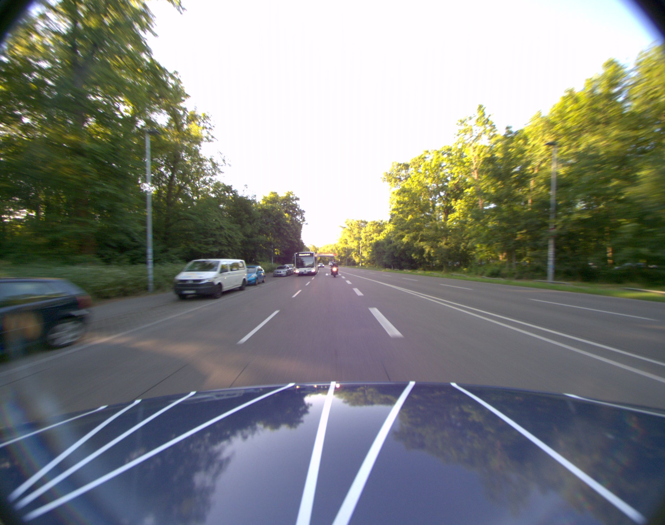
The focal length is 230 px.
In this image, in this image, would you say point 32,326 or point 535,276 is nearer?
point 32,326

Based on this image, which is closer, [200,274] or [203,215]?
[200,274]

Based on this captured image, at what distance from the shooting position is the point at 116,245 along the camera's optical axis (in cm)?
1410

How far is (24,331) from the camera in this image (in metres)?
4.08

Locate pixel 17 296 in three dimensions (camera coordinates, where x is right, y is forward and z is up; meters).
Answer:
(-5.67, 4.19, -0.57)

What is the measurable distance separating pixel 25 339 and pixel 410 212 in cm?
3409

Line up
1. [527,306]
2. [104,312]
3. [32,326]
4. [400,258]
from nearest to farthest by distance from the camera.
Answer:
[32,326], [527,306], [104,312], [400,258]

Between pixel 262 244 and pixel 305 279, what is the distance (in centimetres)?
1266

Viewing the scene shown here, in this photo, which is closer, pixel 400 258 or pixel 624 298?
pixel 624 298

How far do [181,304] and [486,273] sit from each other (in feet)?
74.3

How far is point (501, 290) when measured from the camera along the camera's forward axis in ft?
38.4

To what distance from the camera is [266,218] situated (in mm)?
31772

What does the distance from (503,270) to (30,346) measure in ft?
81.3

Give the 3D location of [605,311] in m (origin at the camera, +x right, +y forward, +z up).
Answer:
(7.96, 6.85, -1.37)

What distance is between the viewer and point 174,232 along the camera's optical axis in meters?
20.7

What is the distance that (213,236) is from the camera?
21.2m

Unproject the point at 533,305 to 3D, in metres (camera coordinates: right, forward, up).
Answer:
(6.88, 8.03, -1.37)

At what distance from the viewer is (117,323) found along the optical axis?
23.4ft

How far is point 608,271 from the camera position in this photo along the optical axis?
12.4m

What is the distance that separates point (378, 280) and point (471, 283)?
658 cm

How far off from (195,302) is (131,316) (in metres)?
3.04

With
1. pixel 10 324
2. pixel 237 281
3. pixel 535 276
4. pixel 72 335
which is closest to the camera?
pixel 10 324

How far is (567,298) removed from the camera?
9112mm
